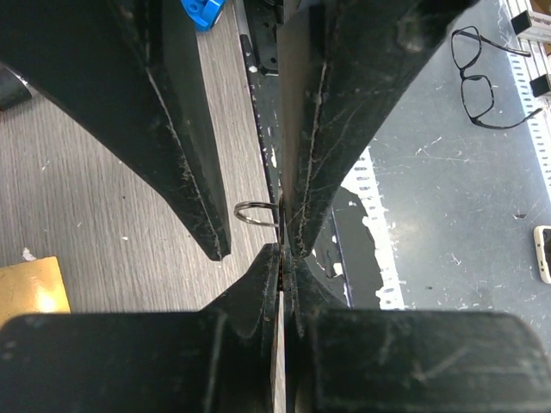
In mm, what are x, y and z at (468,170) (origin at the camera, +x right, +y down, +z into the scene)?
(253, -47, 478)

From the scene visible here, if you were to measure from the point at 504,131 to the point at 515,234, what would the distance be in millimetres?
154

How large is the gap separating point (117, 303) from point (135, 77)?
10.37 inches

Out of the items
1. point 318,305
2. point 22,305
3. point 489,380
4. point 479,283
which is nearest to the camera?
point 489,380

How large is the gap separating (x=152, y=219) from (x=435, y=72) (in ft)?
1.355

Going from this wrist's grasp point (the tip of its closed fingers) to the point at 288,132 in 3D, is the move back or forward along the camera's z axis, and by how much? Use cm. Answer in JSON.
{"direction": "back", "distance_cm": 6.3}

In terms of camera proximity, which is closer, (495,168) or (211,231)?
(211,231)

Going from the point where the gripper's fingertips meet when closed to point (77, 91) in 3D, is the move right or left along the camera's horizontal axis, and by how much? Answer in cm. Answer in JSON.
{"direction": "left", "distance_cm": 2.7}

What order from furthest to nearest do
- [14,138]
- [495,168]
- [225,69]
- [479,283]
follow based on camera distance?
[495,168] → [479,283] → [225,69] → [14,138]

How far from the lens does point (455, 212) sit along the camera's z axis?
450 millimetres

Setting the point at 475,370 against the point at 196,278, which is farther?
the point at 196,278

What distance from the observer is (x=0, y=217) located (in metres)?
0.257

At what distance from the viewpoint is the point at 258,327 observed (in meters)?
0.069

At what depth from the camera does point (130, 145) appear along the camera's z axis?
0.204 feet

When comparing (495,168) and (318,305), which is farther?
(495,168)

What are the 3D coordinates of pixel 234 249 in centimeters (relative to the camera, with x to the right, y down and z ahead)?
(-3.5, 3.7, 32.4)

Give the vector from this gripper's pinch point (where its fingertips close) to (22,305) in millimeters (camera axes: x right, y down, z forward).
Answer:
(-162, 44, 89)

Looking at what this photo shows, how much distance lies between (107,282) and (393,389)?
0.284 meters

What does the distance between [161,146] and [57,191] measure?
0.255m

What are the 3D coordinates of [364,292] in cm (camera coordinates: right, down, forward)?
(8.9, 8.6, 36.8)

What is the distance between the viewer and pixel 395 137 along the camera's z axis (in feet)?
1.422

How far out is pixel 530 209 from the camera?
51.9 centimetres

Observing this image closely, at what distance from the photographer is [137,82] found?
0.050m

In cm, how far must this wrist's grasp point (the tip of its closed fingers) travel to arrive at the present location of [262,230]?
19.0

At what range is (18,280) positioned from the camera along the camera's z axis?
9.44 inches

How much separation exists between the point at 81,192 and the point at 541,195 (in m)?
0.598

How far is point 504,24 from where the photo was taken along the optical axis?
23.50 inches
